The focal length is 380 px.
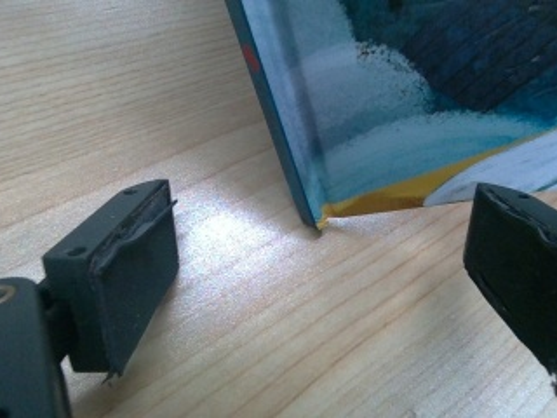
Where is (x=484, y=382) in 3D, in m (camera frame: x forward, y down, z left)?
(0.104, 0.049, -0.059)

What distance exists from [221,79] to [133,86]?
0.092ft

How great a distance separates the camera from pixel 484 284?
89 millimetres

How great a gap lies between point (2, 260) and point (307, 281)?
0.078 meters

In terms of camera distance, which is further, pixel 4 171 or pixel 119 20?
pixel 119 20

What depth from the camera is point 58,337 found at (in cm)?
6.3

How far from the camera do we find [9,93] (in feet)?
0.375

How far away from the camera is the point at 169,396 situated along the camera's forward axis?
0.092m

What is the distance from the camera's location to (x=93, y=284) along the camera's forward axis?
6.3cm

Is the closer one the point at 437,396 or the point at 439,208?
the point at 437,396

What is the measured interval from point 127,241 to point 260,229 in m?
0.045

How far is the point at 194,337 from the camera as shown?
0.320 feet

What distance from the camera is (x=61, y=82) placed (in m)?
0.118

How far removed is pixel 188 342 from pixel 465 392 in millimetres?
77

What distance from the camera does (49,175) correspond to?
10.7cm

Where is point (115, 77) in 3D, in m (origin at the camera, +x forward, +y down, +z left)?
(0.122, -0.042, 0.051)
